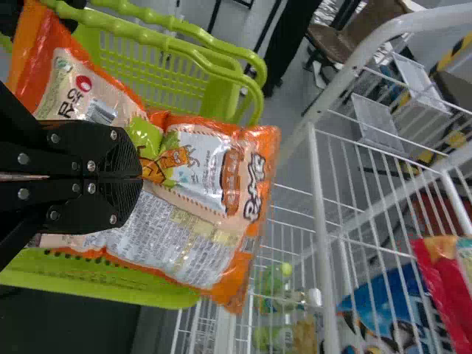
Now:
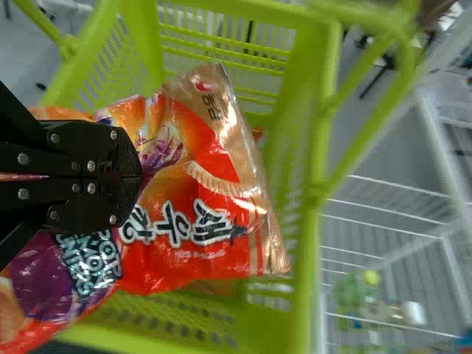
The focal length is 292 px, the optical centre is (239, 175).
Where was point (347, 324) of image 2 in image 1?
[266, 307]
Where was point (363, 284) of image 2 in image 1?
[281, 275]
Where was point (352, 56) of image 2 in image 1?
[298, 76]
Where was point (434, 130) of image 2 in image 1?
[314, 154]
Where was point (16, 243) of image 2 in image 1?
on the gripper
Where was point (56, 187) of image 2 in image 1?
on the gripper
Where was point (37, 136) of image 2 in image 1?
on the gripper
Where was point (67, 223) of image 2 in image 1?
on the gripper
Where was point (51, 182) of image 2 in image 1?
on the gripper
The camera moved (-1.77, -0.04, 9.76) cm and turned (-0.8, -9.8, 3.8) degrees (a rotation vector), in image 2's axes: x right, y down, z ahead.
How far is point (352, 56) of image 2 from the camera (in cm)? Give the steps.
Match in image 1: (298, 76)
Lens distortion: small
Corrected for the turn = (298, 76) rotated by (0.8, 9.8, -3.8) degrees = (345, 61)
Parallax in x = 345 − 352 = -7 px, too small to triangulate
Estimated depth ≈ 214.9 cm
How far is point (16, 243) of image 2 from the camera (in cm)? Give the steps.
Match in image 1: it moves with the camera, so can't triangulate
Estimated depth ≈ 9.9 cm
